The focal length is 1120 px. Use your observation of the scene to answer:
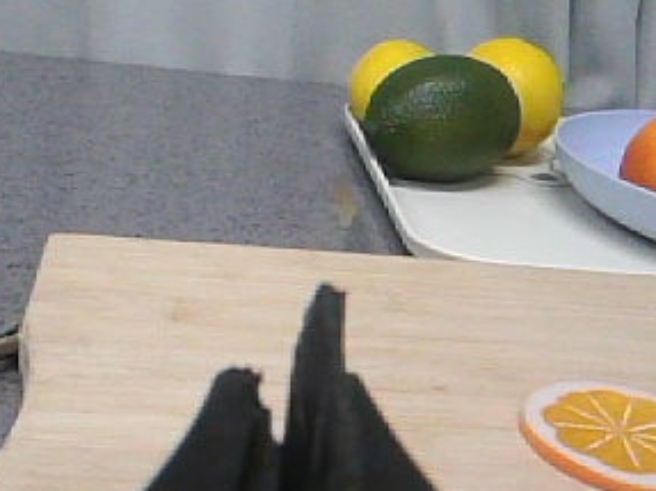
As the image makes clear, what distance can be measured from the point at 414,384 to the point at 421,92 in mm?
249

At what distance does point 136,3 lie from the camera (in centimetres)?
75.4

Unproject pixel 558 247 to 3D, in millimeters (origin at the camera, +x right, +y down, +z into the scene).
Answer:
(105, 1, 515)

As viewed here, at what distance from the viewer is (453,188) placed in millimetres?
580

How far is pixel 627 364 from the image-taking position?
375mm

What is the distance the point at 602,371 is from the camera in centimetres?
36.7

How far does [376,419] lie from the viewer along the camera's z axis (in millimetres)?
108

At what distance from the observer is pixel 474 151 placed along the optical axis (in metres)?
0.565

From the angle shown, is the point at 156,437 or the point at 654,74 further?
the point at 654,74

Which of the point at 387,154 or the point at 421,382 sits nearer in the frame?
the point at 421,382

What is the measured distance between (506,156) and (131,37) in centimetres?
30.1

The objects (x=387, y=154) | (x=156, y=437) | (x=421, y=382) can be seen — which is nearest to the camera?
(x=156, y=437)

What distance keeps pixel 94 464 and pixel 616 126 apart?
45.6 centimetres

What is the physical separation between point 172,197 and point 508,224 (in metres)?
0.159

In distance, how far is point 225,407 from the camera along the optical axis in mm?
113

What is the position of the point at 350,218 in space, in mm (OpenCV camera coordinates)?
(11, -13, 523)

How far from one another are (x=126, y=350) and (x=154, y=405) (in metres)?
0.033

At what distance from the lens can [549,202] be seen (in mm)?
579

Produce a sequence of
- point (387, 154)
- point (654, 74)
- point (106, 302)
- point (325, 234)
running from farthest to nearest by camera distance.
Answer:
point (654, 74), point (387, 154), point (325, 234), point (106, 302)

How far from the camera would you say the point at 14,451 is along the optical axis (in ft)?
0.903

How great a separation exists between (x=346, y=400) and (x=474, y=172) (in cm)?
47.9

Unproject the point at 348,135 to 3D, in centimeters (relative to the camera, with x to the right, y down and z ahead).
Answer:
(1.2, -6.6, 66.8)

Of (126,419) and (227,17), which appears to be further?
(227,17)
